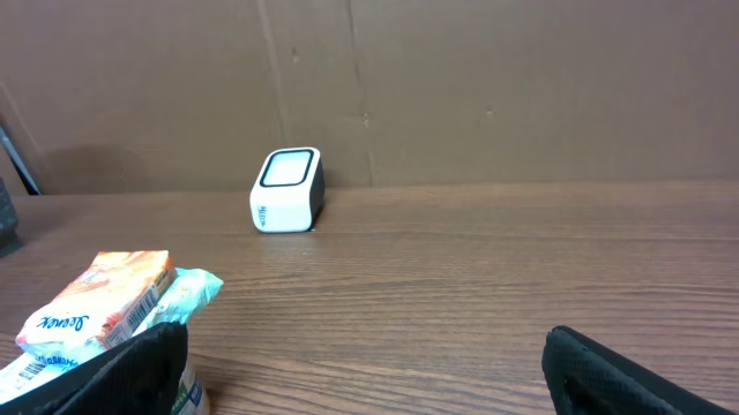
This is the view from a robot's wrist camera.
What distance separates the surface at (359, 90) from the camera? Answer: 590 millimetres.
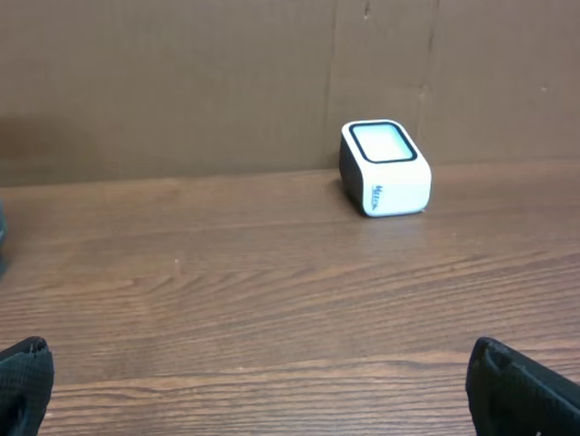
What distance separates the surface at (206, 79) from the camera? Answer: 558 millimetres.
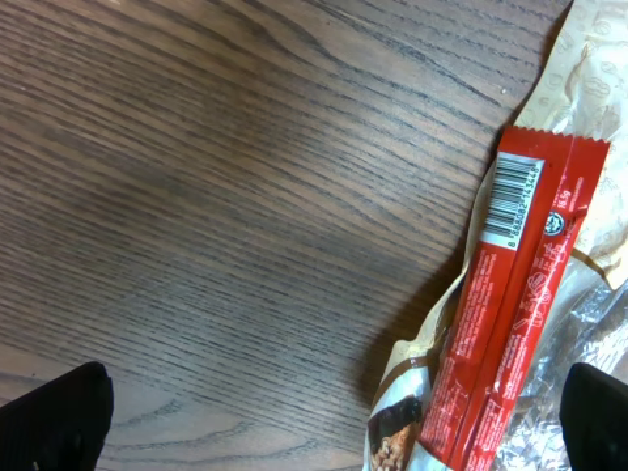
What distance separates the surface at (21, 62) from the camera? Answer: 147 millimetres.
